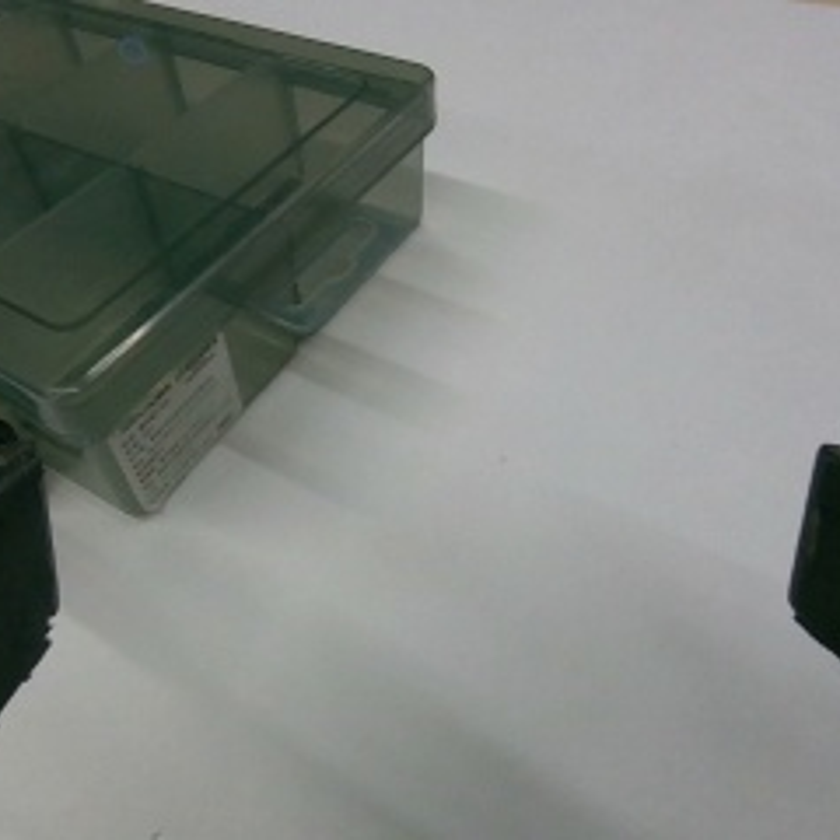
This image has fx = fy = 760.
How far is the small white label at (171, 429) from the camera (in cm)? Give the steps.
Physical size: about 3.4 cm
Opposite edges: (126, 479), (230, 365)
Size in the image = sqrt((230 - 126)^2 + (479 - 365)^2) = 154 px
Distance = focal length * physical size / size in the image = 760 * 3.4 / 154 = 16.8 cm
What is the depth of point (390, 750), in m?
0.137
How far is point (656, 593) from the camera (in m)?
0.151
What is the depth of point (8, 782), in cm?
13.8
